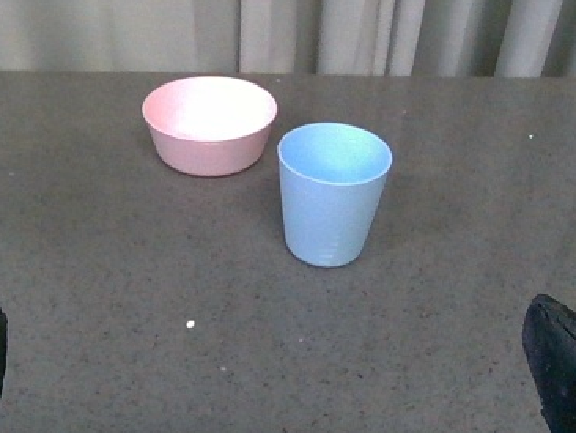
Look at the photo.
pixel (236,161) distance from lens: 0.547 meters
pixel (82,55) distance from lens: 0.722 meters
line length pixel (52,375) to pixel (413,255): 0.269 meters
pixel (52,375) distance to camera: 0.370 meters
